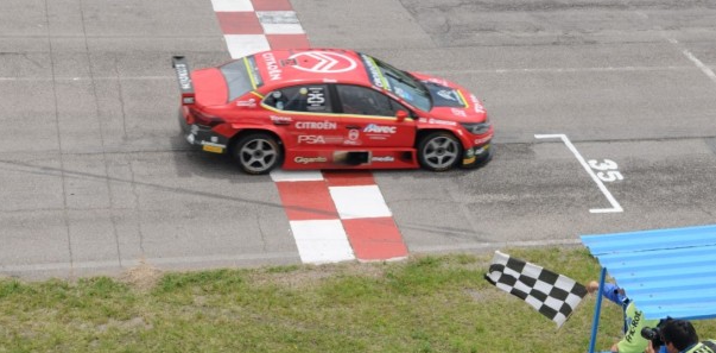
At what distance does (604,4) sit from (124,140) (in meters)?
10.8

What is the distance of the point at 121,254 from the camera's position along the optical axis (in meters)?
13.5

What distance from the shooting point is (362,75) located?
1560 cm

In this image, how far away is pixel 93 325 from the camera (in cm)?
1187

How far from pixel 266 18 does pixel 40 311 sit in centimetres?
976

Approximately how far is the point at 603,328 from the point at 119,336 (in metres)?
5.06

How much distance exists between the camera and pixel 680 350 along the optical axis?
8.33m

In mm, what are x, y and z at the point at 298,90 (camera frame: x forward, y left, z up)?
(15245, 779, 1122)

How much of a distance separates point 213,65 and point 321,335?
786 cm

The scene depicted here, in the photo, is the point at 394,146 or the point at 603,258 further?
the point at 394,146

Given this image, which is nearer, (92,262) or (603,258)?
(603,258)

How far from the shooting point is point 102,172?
50.1 ft

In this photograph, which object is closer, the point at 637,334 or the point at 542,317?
the point at 637,334

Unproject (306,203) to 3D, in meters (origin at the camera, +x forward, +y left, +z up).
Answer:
(14.87, 0.65, -0.35)

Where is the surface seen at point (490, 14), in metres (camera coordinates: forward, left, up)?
(21.73, -2.49, 3.02)

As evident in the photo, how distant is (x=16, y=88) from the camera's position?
17.3 m

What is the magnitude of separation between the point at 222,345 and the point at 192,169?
4422 mm

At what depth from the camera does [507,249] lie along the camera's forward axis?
14.1 m

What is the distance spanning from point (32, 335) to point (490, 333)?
183 inches

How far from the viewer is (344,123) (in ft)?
50.1

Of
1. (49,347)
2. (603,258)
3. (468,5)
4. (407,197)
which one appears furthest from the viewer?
(468,5)

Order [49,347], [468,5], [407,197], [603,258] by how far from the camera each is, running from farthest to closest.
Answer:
[468,5]
[407,197]
[49,347]
[603,258]

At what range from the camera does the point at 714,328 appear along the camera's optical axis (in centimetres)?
1245
